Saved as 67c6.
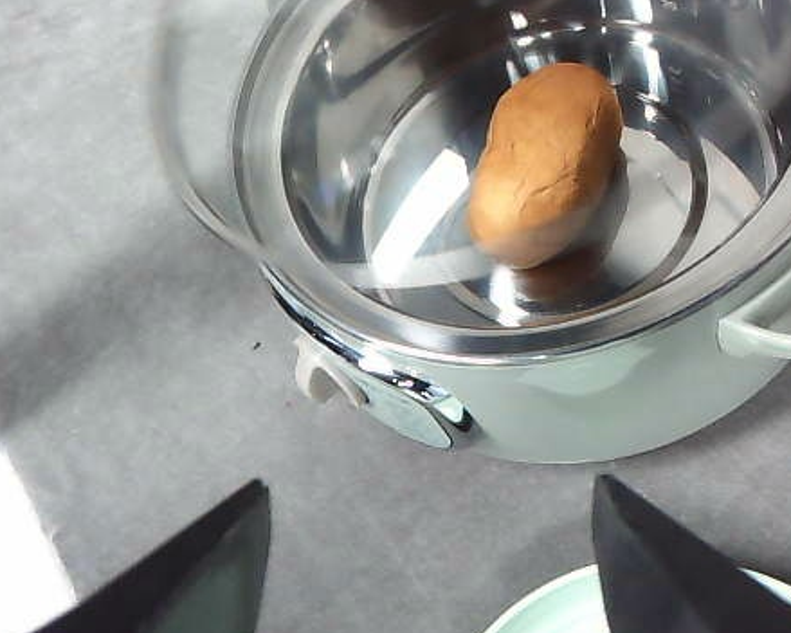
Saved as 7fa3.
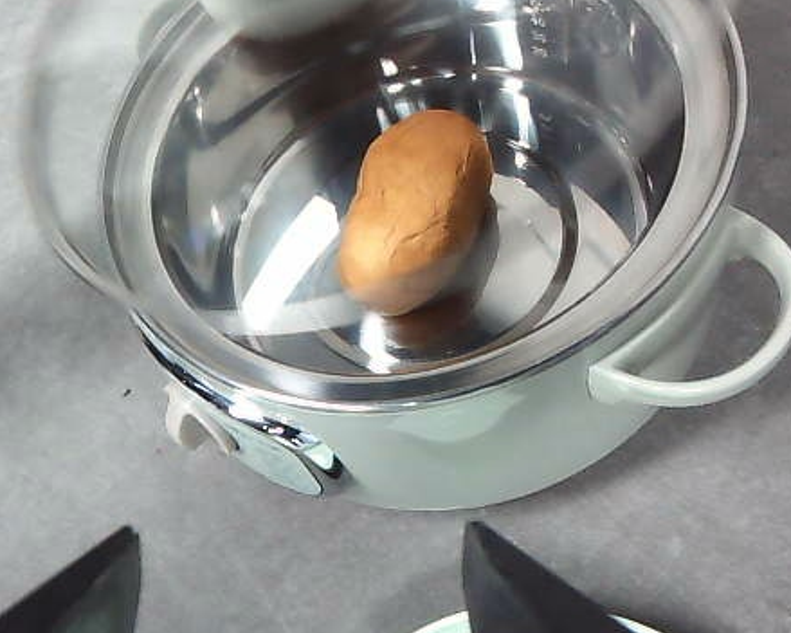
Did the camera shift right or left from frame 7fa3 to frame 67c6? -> left
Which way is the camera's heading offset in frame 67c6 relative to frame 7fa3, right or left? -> left
